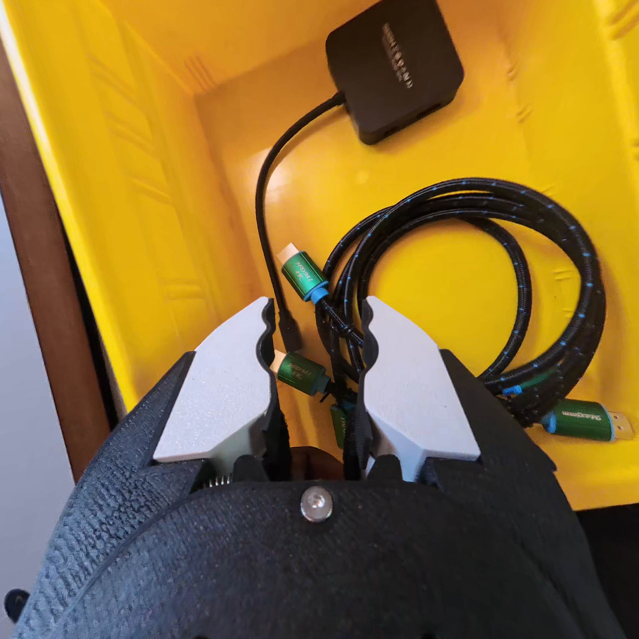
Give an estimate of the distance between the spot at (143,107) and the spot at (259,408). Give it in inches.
6.1in.
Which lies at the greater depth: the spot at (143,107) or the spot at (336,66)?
The spot at (336,66).
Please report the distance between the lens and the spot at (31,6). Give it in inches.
3.6in.
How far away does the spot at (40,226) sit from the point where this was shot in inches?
7.4in.
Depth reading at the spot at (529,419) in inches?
5.4in.
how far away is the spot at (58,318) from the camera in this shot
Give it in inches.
7.4in.
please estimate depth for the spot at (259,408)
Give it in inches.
2.8in.
